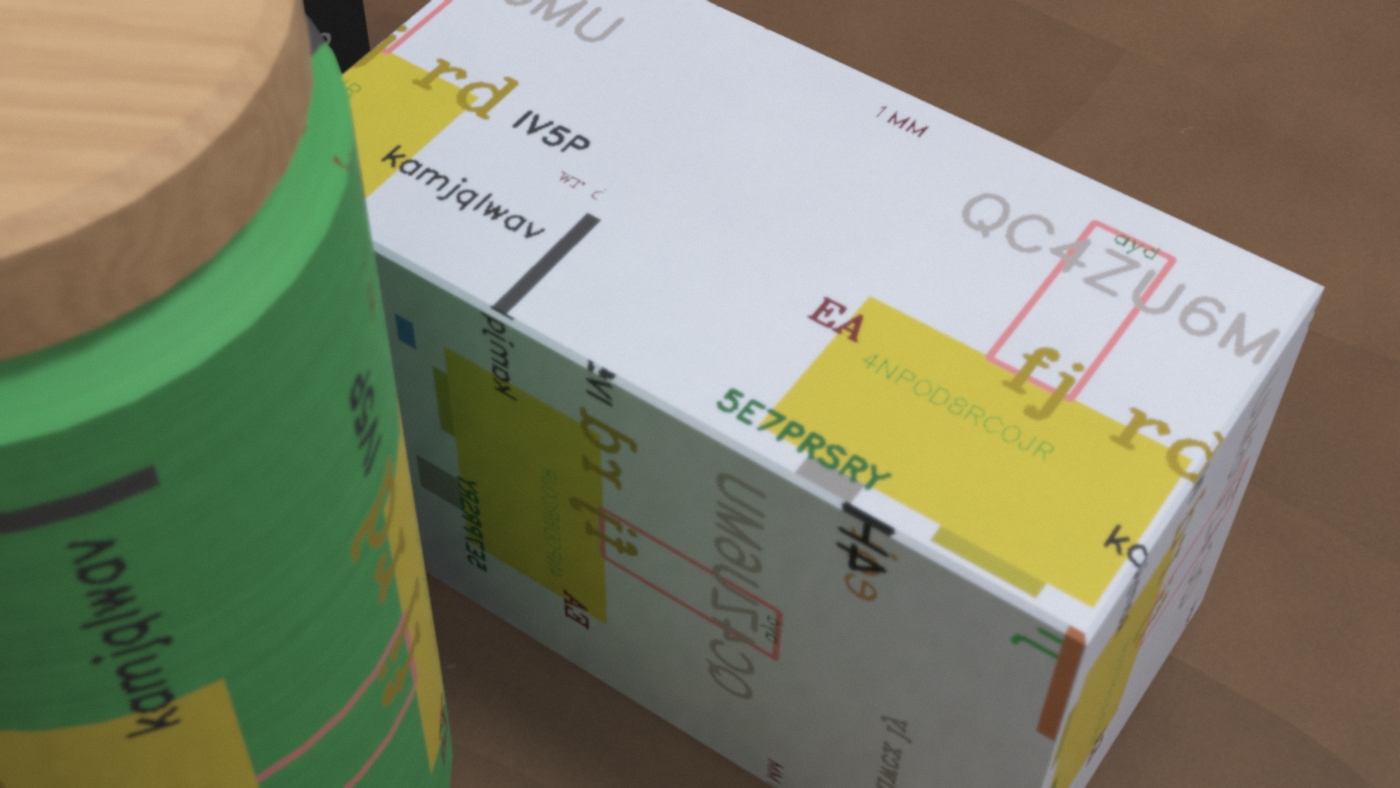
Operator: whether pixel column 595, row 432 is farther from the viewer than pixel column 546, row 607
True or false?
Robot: false
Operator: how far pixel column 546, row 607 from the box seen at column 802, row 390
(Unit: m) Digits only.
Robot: 0.071
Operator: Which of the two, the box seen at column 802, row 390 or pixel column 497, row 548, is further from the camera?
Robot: pixel column 497, row 548
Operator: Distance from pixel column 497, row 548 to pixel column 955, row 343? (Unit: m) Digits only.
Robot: 0.080
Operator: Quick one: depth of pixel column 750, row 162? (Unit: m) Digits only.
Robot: 0.260
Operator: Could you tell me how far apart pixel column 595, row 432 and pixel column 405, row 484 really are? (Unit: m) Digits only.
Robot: 0.029
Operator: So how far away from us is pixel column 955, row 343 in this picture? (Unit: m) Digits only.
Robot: 0.241
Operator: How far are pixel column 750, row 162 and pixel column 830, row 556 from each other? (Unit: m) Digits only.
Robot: 0.056
